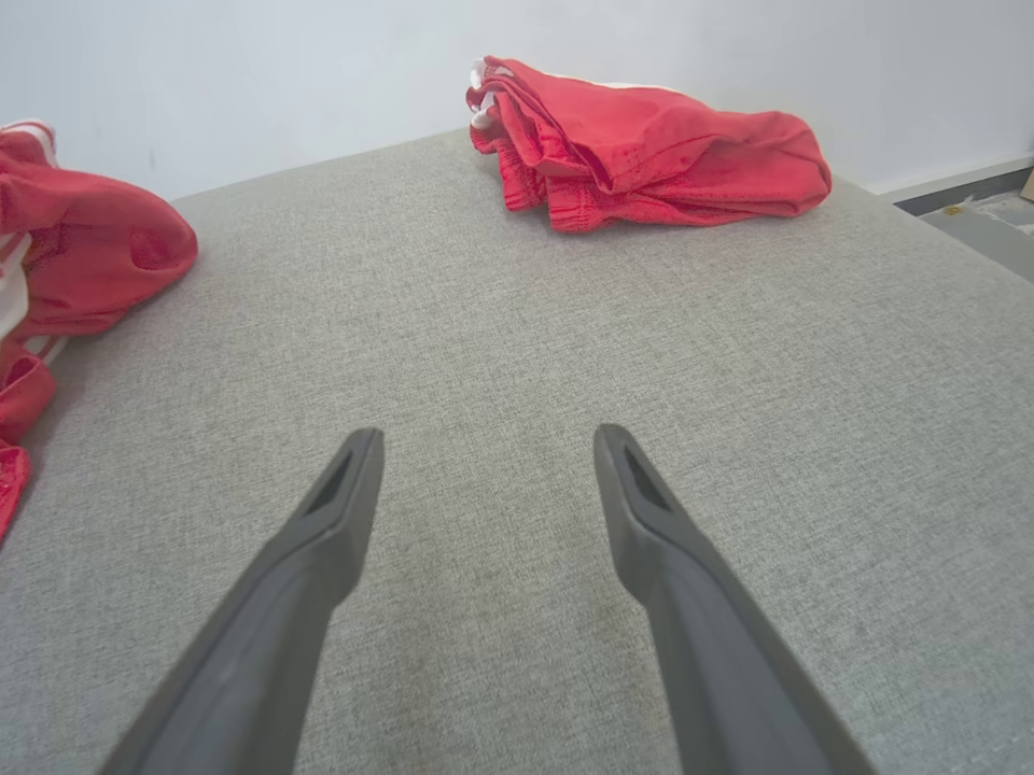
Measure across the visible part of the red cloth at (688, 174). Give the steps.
Actual size ≈ 19.6 cm
Edge pixels: (471, 132), (821, 200)
Size in pixels = √((821 − 471)² + (200 − 132)²) = 357 px
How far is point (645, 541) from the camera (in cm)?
8.2
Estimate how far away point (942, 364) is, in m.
0.189
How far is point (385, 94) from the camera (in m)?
0.531
